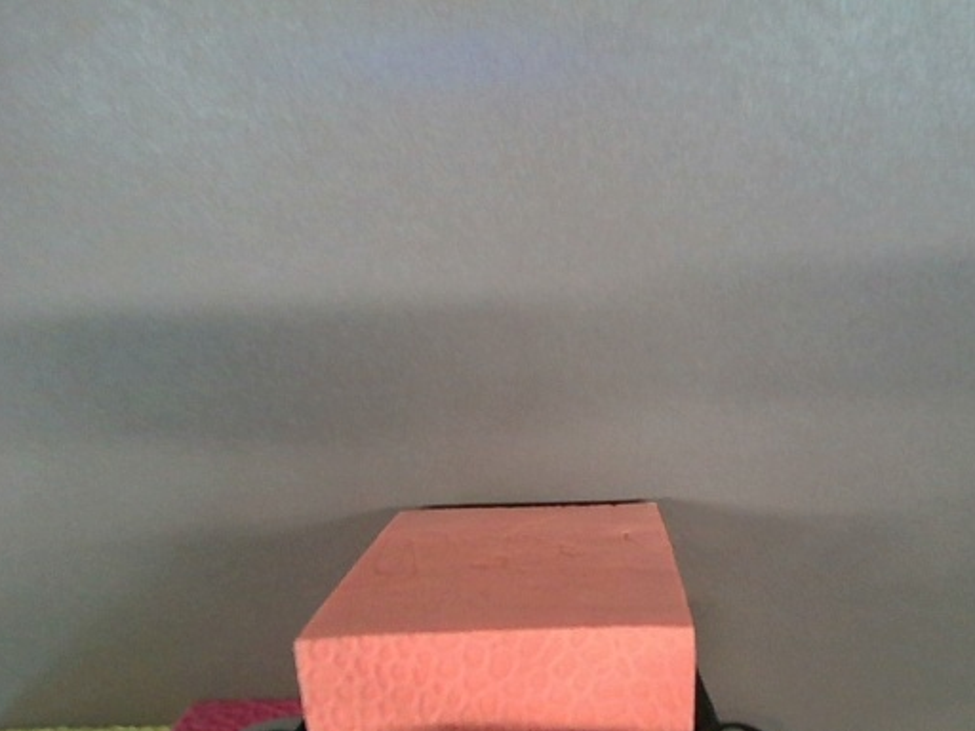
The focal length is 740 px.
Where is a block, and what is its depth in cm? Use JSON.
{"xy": [497, 665], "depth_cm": 10.5}
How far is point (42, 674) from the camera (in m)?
0.190
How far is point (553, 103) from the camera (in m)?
0.149
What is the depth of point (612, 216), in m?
0.155
